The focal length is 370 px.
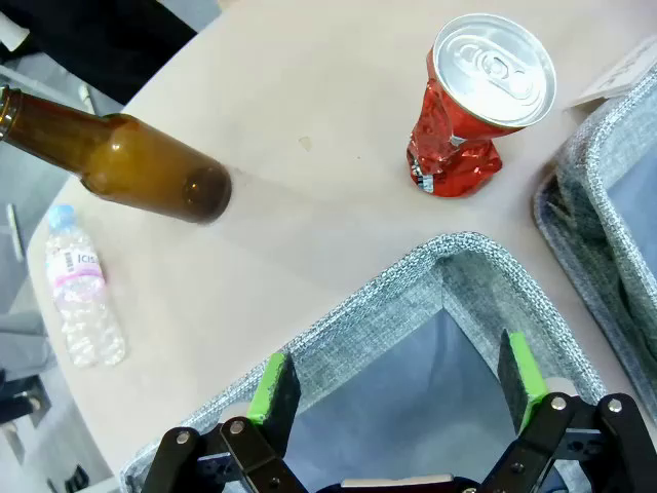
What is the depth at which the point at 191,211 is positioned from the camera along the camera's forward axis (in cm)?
26.1

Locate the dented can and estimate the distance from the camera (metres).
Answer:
(477, 103), 0.125 metres

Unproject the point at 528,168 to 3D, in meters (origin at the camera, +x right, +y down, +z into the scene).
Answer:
(0.137, -0.057, 0.227)

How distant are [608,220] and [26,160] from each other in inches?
106.45

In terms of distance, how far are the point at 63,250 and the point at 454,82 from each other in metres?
0.345

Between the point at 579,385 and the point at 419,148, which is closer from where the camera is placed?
the point at 579,385

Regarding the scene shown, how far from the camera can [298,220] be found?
27.1 centimetres

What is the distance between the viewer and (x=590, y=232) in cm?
18.3

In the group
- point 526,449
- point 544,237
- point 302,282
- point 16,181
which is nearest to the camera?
point 526,449

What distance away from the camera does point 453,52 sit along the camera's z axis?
126 millimetres

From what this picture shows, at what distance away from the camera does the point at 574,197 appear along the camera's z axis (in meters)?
0.173

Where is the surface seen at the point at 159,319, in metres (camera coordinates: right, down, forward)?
(-0.148, 0.059, 0.299)

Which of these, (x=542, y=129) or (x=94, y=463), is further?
(x=94, y=463)

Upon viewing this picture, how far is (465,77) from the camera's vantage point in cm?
12.6

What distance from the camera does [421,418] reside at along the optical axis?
0.223m

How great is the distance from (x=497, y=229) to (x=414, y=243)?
0.058 m

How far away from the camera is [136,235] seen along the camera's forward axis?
1.037ft

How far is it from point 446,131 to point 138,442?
366mm
